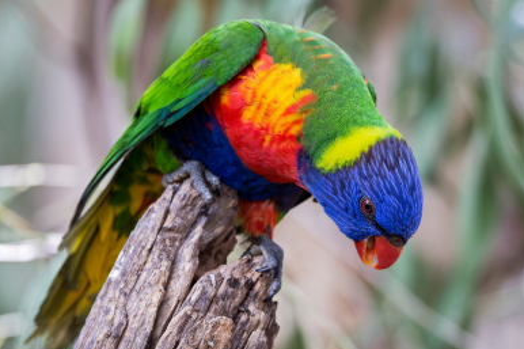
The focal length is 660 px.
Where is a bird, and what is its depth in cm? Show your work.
Pixel: (250, 148)
Endpoints: (63, 241), (375, 107)
Apparent size = sqrt((375 - 63)**2 + (241 - 107)**2) = 340 px
Real size ~ 16.7 cm
Distance from the camera = focal length * real size / apparent size = 660 * 16.7 / 340 = 32.4 cm
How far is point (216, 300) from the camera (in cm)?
28.5
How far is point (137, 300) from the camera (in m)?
0.279
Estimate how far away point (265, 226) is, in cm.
36.2
